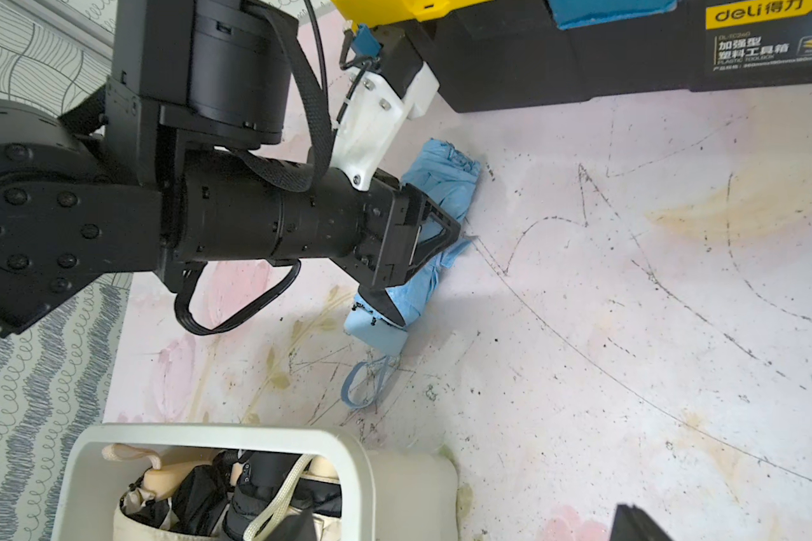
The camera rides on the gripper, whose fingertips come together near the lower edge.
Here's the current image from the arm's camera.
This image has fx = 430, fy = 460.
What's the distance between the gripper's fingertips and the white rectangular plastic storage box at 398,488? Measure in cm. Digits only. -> 15.7
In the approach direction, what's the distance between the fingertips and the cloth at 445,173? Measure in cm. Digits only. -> 27.5
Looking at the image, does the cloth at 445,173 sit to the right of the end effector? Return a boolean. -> false
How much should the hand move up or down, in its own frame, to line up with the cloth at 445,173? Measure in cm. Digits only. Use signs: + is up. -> 1.5
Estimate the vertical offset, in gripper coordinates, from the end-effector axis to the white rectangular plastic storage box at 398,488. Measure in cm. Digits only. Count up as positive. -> -11.1
